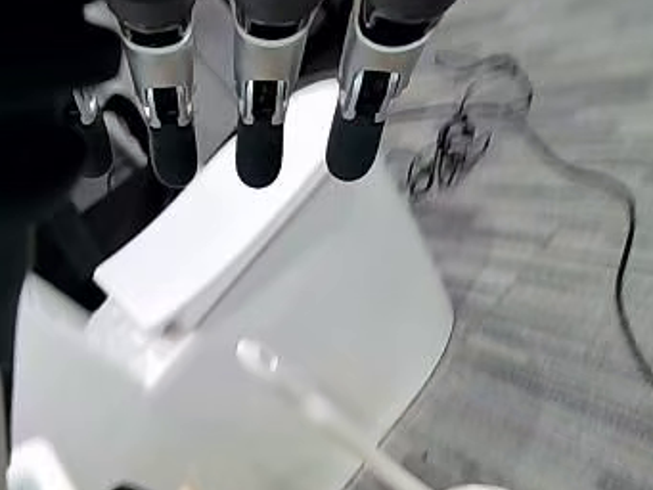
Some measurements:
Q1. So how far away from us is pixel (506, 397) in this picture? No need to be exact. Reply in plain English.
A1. Close to 34 in.

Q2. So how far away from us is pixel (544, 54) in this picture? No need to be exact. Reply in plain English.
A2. Close to 56 in.

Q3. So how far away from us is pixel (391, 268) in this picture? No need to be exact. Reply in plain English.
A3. Close to 32 in.

